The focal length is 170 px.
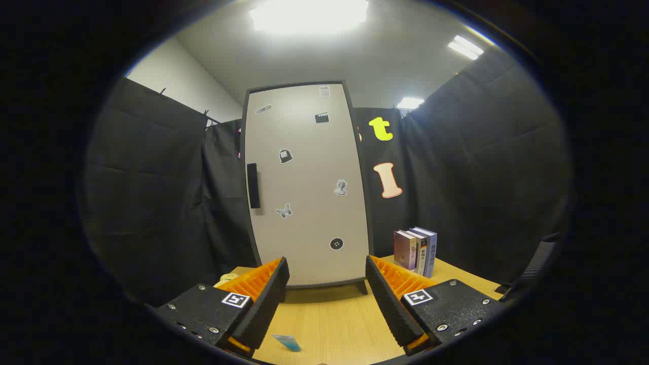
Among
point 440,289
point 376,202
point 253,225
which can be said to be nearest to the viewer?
point 440,289

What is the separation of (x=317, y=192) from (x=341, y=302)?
47.0 cm

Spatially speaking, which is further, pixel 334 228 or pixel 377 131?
pixel 377 131

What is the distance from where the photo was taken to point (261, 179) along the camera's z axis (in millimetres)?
446

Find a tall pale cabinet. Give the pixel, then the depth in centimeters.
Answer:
[307,187], 45.5 centimeters

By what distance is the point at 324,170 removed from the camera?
46.1cm

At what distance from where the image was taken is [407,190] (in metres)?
1.195

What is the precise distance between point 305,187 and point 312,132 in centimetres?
18.8

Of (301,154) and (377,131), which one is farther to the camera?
(377,131)

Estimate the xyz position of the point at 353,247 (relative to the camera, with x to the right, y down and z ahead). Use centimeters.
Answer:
(7.1, 19.7, 45.6)

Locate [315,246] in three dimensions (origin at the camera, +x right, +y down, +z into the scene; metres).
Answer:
(-0.038, 0.187, 0.449)

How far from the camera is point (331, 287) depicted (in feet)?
1.906

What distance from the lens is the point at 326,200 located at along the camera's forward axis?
0.457m

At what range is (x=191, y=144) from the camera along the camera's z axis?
102.6cm

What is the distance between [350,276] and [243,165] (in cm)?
50.7

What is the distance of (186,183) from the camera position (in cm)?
95.2

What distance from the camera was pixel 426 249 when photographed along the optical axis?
1.697 ft

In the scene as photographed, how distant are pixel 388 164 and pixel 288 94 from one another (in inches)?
37.89

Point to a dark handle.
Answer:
[253,186]

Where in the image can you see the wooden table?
[335,319]
